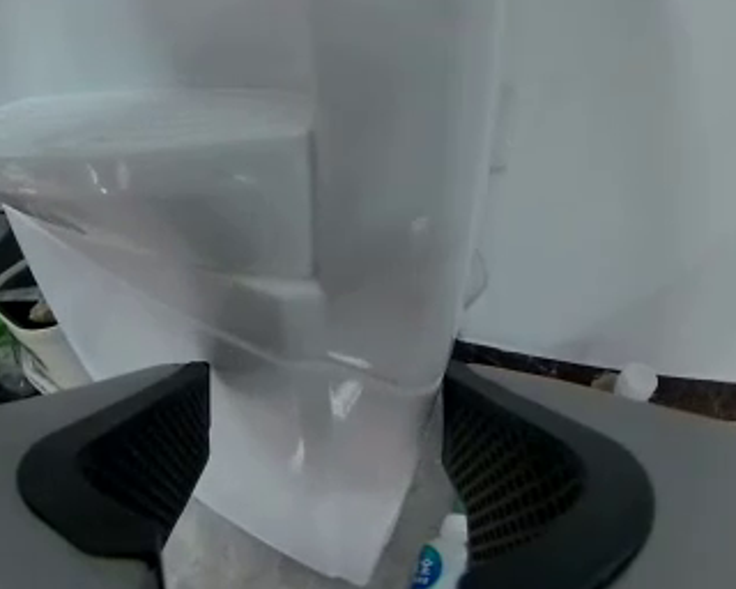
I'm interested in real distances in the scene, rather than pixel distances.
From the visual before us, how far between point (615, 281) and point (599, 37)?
245 mm

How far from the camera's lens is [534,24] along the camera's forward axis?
7.76 inches

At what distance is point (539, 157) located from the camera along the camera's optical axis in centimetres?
27.4

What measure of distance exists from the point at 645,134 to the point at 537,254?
0.152 m

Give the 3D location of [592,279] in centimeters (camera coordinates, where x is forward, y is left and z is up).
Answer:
(34.8, -23.7, 0.5)

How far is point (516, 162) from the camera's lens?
0.927ft

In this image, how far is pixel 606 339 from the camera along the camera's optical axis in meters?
0.400

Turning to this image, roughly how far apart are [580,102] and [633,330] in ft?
0.936

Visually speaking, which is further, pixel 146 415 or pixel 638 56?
pixel 638 56

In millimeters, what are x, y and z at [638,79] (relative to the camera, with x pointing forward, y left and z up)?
(205, -221, 150)

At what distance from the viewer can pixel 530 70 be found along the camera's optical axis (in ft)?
0.734

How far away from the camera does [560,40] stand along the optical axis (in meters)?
0.201

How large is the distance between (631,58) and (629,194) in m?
0.121

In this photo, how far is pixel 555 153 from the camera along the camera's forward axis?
0.876ft

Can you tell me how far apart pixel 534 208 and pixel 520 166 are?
46 millimetres

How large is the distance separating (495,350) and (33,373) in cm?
61.7

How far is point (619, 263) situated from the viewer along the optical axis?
0.325 meters

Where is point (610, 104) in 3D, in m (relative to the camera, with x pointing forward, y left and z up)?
(0.225, -0.202, 0.137)

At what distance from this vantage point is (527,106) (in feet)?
0.805
